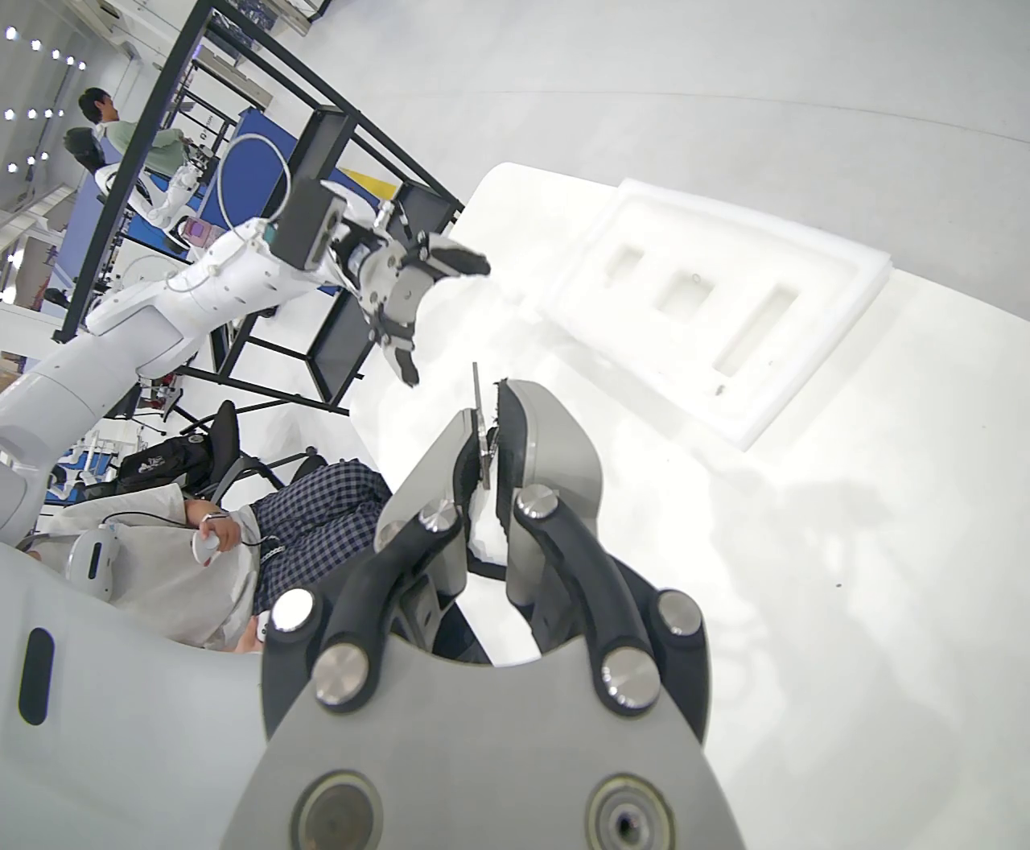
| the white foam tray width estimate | 20.4 cm |
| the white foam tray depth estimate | 38.3 cm |
